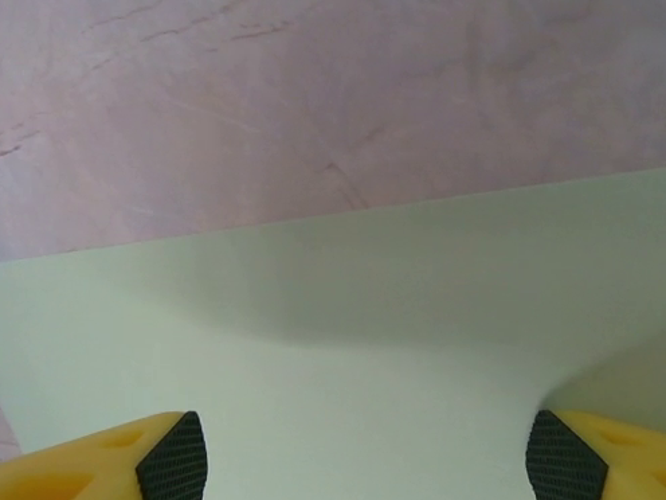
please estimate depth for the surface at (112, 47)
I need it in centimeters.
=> 9.9 centimeters
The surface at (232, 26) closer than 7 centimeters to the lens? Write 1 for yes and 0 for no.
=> 0
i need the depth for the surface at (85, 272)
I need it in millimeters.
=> 125 millimeters
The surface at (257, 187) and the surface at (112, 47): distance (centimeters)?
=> 3.8 centimeters
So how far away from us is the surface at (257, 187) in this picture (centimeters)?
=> 9.7 centimeters
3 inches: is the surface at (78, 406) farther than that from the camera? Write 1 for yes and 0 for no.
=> 1
